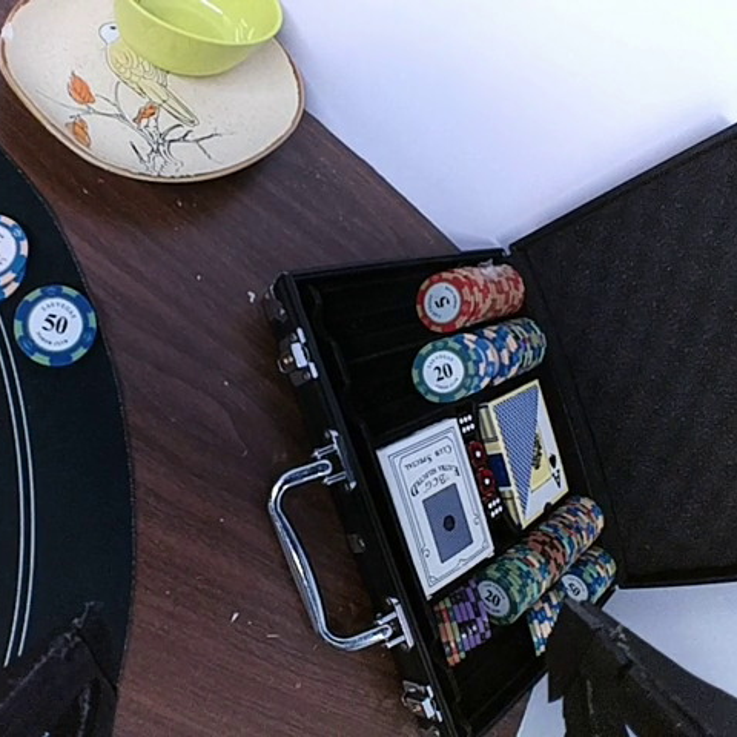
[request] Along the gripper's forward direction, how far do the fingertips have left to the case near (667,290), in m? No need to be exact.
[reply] 0.23 m
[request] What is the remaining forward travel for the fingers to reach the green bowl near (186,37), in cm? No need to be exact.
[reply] 23 cm
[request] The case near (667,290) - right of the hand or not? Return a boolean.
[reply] true
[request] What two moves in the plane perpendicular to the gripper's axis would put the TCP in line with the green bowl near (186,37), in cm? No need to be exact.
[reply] 8 cm left, 16 cm up
